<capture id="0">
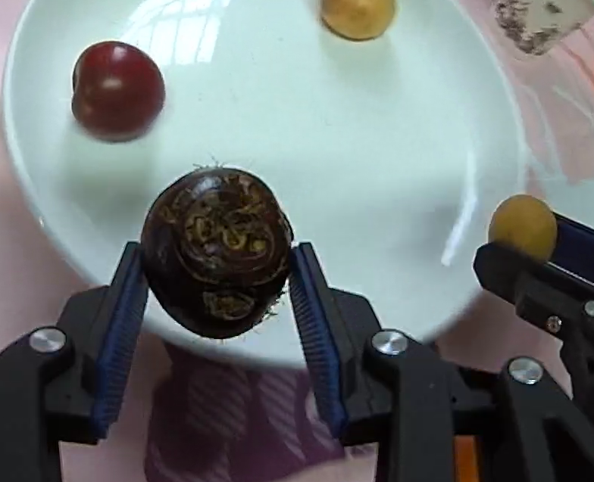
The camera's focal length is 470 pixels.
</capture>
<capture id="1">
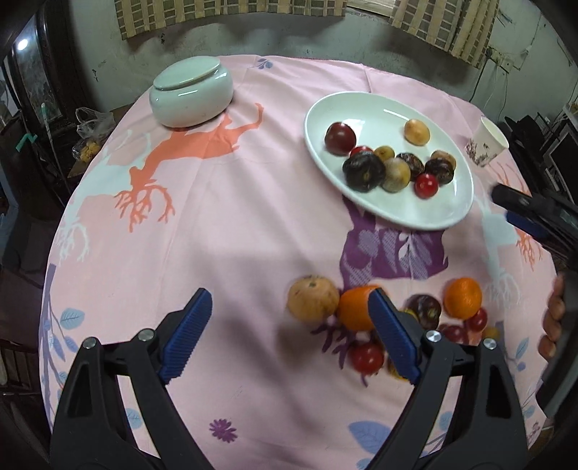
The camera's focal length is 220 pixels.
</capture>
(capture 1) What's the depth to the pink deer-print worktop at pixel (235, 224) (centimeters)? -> 22.0 cm.
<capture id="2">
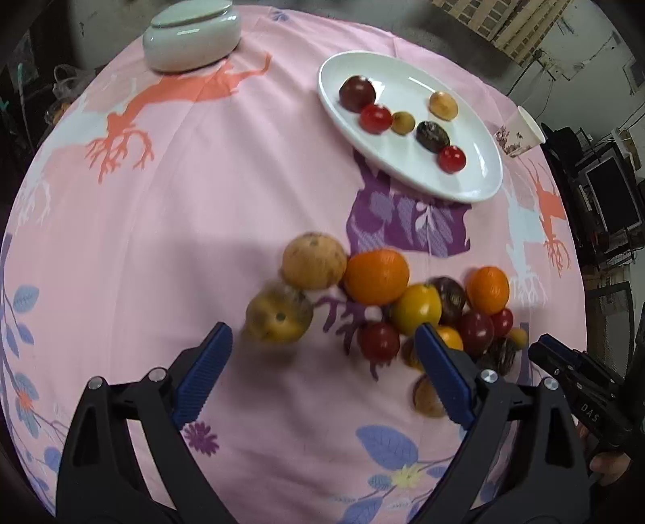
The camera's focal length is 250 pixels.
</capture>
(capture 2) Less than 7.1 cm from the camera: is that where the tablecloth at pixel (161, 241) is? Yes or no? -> No.
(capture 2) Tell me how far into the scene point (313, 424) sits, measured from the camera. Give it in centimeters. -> 14.6 cm.
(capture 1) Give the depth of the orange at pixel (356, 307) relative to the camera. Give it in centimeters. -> 15.9 cm.
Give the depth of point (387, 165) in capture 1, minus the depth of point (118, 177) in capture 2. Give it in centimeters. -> 7.1 cm.
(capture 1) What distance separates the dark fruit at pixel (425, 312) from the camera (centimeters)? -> 16.9 cm.
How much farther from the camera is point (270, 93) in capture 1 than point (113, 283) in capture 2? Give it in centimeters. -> 18.5 cm.
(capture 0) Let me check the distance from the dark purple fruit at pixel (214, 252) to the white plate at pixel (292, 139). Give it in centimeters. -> 12.0 cm.
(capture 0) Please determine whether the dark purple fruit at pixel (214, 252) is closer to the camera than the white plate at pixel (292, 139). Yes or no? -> Yes.
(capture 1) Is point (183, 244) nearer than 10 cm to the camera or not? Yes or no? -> No.
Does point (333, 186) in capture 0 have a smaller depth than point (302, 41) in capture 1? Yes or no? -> Yes.
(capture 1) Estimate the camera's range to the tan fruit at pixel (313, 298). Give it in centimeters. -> 16.1 cm.
